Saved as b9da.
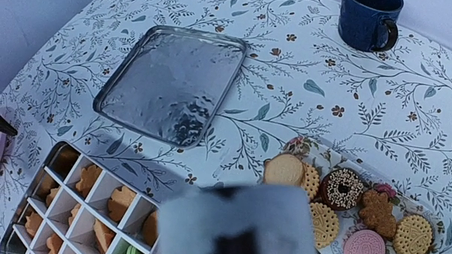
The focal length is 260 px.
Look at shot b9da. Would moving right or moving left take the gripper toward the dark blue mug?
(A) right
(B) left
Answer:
(A) right
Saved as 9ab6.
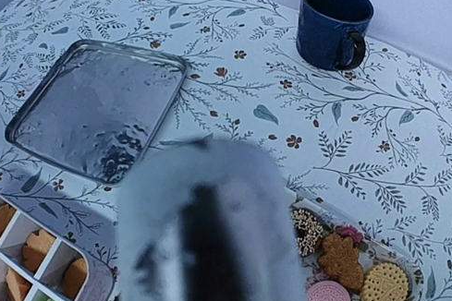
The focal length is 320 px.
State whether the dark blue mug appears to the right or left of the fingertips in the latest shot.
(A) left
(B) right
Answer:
(B) right
